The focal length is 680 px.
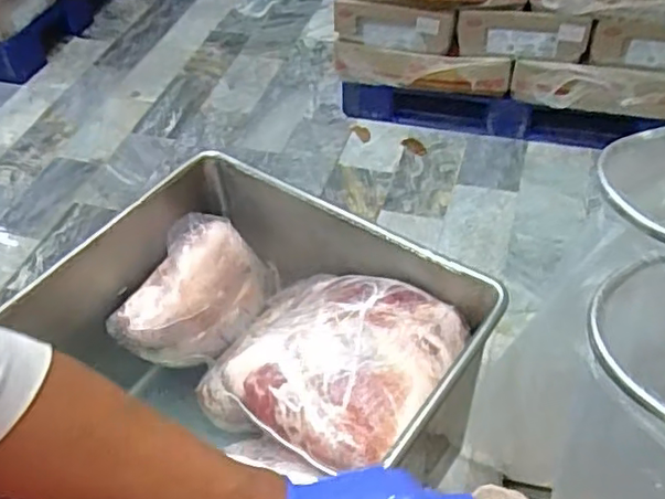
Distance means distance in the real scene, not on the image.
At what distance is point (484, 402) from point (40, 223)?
160.8cm

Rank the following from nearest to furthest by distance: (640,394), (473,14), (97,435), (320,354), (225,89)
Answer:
(97,435), (640,394), (320,354), (473,14), (225,89)

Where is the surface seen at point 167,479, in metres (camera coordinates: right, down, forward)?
(-0.101, 0.139, 0.399)

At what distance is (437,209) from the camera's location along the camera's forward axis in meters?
2.048

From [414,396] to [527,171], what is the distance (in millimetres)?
1306

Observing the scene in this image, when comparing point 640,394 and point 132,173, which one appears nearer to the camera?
point 640,394

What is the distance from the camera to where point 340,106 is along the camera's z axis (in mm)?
2450

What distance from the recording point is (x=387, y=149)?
2289 millimetres

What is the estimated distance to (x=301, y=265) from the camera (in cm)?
129.8

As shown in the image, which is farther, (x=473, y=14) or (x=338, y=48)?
(x=338, y=48)

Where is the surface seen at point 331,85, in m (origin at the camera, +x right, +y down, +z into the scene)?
(-0.010, -0.594, 2.498)

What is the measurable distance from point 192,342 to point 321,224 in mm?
313

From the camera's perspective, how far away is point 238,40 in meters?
2.799

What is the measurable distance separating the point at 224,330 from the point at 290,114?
1414 mm

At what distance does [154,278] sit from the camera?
1201 millimetres

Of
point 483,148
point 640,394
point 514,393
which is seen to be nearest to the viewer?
point 640,394

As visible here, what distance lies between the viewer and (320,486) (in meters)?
0.466

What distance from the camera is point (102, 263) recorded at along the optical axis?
1.262 m

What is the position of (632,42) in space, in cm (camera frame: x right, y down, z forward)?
(79.0, -54.5, 186.8)

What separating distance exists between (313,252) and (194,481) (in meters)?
0.873

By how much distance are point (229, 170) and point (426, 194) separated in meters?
0.976

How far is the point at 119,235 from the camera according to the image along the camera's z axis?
4.180 ft

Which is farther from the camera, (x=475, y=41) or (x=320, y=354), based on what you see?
(x=475, y=41)
